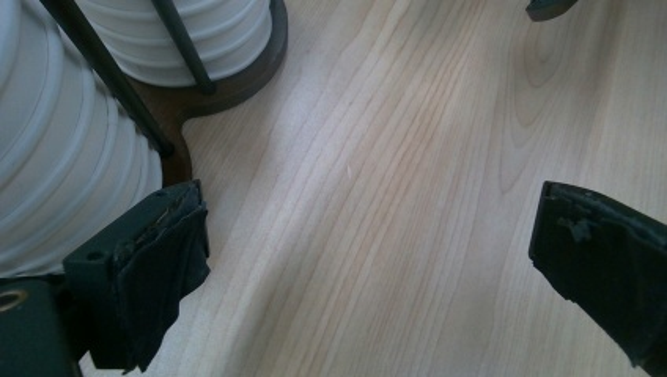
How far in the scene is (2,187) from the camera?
80 mm

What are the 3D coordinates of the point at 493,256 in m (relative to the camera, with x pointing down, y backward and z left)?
(0.034, -0.169, -0.079)

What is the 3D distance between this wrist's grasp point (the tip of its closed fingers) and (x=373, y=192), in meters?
0.06

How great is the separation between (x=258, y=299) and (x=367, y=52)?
14.9 cm

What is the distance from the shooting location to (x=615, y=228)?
2.63 inches

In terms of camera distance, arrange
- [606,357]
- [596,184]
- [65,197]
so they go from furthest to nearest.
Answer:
[596,184], [606,357], [65,197]

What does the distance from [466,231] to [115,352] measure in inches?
6.04

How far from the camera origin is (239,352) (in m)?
0.14

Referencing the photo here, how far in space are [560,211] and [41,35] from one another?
132mm

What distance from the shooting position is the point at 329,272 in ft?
0.52

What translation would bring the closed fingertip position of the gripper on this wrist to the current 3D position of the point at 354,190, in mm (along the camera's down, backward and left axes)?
(-1, -61, -1)

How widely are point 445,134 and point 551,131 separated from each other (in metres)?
0.06

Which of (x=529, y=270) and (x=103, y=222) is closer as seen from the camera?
(x=103, y=222)

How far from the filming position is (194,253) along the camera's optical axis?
0.08 m

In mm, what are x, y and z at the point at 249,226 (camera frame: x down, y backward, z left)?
(18, -162, 40)

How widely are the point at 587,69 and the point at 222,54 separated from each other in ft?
0.72

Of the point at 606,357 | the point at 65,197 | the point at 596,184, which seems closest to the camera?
the point at 65,197

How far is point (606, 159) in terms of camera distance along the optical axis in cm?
19.3

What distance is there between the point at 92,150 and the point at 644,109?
286mm

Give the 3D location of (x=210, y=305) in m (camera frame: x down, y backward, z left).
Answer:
(0.051, -0.149, 0.054)

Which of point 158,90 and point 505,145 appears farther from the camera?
point 505,145

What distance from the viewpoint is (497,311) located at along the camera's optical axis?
0.527ft

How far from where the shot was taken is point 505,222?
17.5 centimetres

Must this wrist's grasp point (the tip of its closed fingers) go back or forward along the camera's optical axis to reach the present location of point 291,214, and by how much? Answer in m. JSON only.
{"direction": "forward", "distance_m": 0.054}

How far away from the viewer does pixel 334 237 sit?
164 millimetres

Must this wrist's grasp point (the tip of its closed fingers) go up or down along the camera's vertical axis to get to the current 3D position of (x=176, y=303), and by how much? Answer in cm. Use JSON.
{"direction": "down", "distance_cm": 2.4}

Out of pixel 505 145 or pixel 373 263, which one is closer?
pixel 373 263
